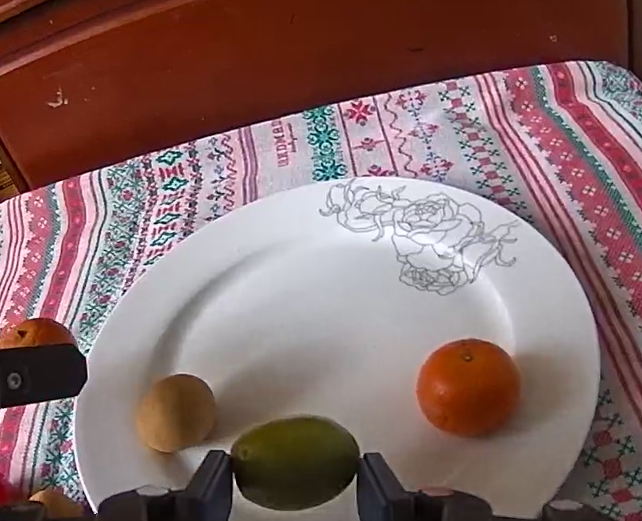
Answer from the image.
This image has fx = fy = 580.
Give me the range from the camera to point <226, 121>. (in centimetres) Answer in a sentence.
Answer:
From the viewpoint of this photo, point <226, 121> is 37.3 cm away.
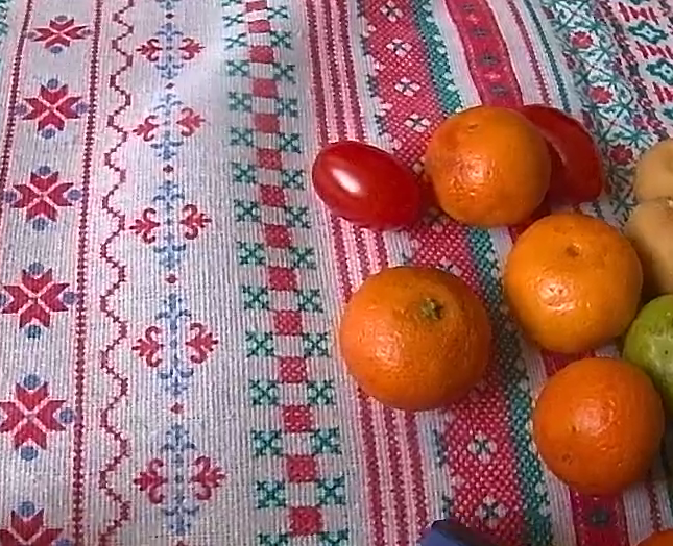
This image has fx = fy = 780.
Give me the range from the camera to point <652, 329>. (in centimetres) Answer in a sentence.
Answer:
From the viewpoint of this photo, point <652, 329> is 16.7 cm away.
